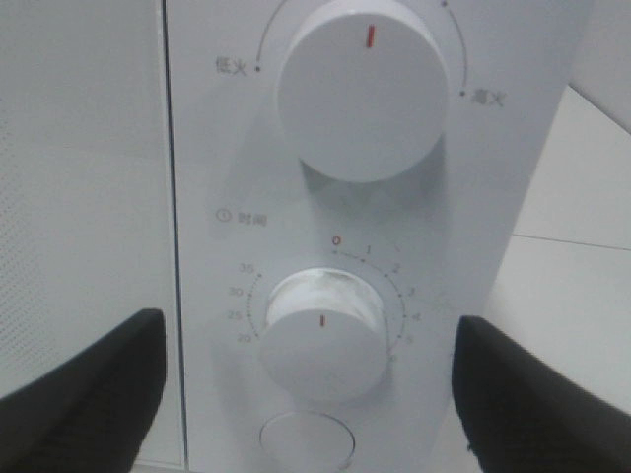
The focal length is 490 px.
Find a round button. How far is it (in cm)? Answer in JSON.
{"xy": [367, 107], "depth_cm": 9.9}
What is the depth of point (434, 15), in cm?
10.1
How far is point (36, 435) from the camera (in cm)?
6.2
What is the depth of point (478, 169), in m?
0.12
